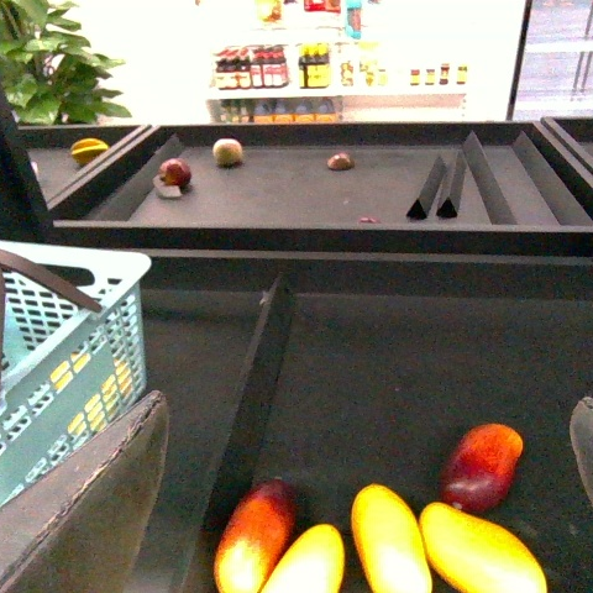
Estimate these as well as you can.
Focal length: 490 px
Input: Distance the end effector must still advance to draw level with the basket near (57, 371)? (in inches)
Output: 11.1 in along the approach axis.
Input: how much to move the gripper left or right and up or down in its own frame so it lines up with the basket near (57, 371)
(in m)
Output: Shift 0.260 m to the left and 0.212 m down.
